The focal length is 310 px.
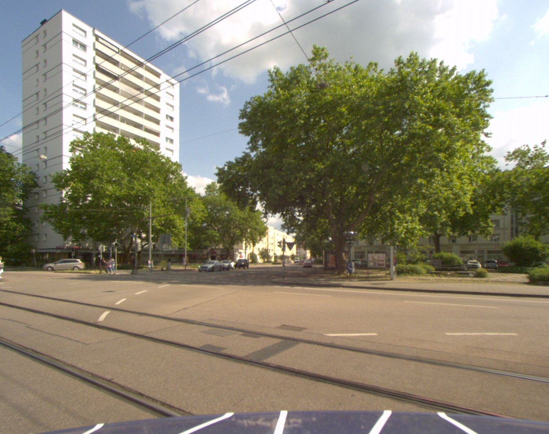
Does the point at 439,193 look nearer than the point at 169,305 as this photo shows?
No

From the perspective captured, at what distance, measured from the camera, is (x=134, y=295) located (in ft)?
47.1

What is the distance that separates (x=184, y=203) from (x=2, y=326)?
43884 millimetres

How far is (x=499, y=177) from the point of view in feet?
138

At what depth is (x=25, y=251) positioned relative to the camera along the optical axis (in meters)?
50.0

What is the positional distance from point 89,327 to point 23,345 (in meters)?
1.52

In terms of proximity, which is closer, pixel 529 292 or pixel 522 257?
pixel 529 292

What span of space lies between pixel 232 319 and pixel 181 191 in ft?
146

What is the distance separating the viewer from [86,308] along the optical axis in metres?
9.98

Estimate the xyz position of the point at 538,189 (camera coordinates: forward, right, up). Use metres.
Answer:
(40.67, 35.23, 3.55)

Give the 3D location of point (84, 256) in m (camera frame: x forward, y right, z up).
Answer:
(62.80, -38.29, -8.29)

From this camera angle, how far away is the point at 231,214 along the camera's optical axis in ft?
225

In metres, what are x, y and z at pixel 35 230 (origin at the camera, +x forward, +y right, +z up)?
(62.18, -47.03, -3.09)

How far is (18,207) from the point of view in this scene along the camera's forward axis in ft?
195

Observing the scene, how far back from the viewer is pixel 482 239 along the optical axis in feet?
204

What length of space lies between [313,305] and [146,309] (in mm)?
5830

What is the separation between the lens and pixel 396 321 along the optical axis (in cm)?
811

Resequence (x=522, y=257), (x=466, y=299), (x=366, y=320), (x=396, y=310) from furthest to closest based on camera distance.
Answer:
(x=522, y=257) → (x=466, y=299) → (x=396, y=310) → (x=366, y=320)

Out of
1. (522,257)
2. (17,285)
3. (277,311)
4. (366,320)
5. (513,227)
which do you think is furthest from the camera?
(513,227)

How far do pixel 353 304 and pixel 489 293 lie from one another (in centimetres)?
862

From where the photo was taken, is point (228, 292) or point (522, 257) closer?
point (228, 292)

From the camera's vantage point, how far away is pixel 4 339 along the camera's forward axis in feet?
20.3

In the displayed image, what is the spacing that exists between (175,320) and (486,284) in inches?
818
